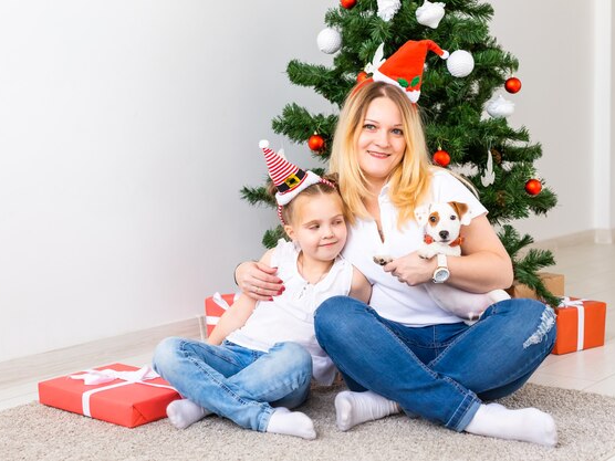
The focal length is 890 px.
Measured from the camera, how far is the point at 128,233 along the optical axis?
94.3 inches

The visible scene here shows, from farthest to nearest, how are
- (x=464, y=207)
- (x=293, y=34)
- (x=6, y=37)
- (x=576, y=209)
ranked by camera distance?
1. (x=576, y=209)
2. (x=293, y=34)
3. (x=6, y=37)
4. (x=464, y=207)

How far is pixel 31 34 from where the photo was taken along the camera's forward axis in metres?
2.17

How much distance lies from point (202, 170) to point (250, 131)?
0.22 m

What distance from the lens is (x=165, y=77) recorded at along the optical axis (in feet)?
8.08

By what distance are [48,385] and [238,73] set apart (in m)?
1.13

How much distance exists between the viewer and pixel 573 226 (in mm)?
4282

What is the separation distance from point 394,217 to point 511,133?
0.58 m

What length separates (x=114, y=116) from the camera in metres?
2.35

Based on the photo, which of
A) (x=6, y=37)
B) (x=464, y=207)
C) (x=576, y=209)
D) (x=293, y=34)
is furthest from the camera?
(x=576, y=209)

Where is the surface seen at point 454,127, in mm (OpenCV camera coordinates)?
(365, -256, 2212)

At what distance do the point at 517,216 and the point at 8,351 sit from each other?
4.26 ft

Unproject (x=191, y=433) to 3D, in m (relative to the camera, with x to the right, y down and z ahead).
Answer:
(-0.22, 0.39, 1.71)

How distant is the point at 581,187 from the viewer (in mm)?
4324

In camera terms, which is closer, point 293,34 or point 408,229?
point 408,229

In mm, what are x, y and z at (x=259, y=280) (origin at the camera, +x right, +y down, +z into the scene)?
(-101, 105, 1873)

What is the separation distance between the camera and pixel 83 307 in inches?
91.0

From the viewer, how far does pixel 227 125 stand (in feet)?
8.59

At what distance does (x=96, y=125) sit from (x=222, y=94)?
1.43 feet

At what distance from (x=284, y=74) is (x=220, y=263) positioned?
63 cm

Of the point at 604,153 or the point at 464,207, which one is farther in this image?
the point at 604,153

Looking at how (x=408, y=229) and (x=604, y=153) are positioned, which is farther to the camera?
(x=604, y=153)

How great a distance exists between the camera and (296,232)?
6.00 feet
